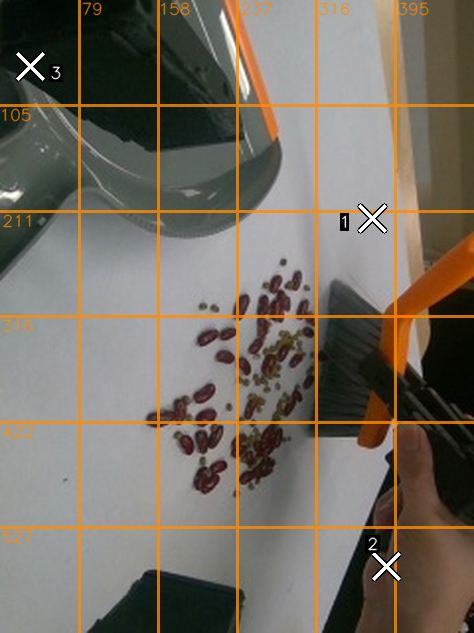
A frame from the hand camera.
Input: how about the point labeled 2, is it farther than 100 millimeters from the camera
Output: Yes
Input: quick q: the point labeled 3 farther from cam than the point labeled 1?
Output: No
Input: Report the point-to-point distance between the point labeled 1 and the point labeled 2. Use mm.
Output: 298 millimeters
